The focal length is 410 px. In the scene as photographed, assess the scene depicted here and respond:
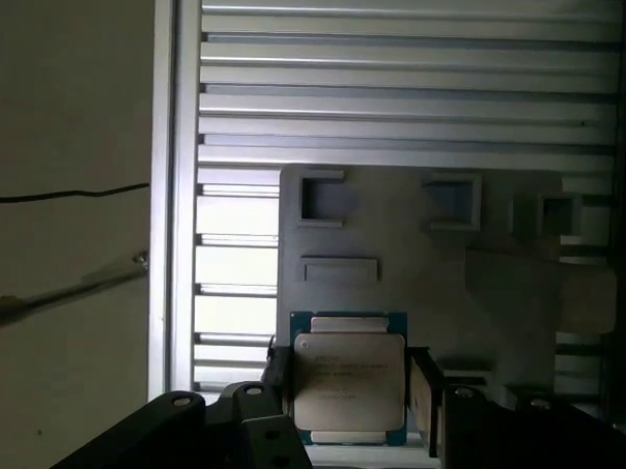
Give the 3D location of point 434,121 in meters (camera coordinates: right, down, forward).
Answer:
(0.095, -0.088, 0.318)

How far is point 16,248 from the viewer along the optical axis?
3.792 feet

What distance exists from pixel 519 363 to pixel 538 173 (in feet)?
0.49

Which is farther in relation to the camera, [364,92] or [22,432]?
[22,432]

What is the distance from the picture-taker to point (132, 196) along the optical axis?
45.01 inches

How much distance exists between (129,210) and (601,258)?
1113 mm

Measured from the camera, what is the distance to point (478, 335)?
31.6 centimetres

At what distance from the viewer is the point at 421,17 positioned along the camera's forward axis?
1.034 ft

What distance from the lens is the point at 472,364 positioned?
31.7 centimetres

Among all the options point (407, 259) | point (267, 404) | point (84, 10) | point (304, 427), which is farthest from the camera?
point (84, 10)

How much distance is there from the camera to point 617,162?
312 mm

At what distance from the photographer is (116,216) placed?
3.759 feet

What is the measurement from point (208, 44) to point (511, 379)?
35.4 centimetres

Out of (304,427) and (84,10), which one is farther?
(84,10)

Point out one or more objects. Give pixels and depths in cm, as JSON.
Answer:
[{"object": "cpu", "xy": [349, 383], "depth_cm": 15.5}]

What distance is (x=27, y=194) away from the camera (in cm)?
115.0

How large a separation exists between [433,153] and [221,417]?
26.5 cm

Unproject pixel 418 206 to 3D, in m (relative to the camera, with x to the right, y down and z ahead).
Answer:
(0.081, -0.021, 0.313)
